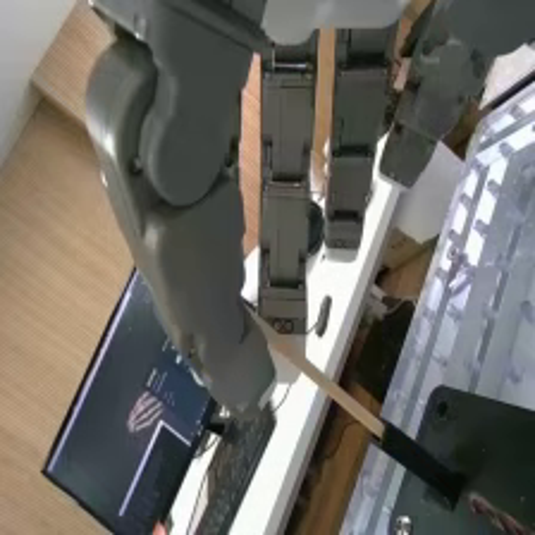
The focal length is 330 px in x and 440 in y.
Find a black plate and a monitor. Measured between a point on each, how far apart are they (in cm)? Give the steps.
Black plate: pixel (478, 431), depth ~ 14.9 cm
Monitor: pixel (113, 419), depth ~ 83.7 cm
Gap in the image plane ~ 55.5 cm
Depth gap = 83.7 - 14.9 = 68.8 cm
Distance = sqrt(gap in the image plane**2 + depth gap**2) = sqrt(55.5**2 + 68.8**2) = 88.4 cm
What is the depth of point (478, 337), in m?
0.191
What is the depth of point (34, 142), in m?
2.436
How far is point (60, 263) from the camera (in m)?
2.435
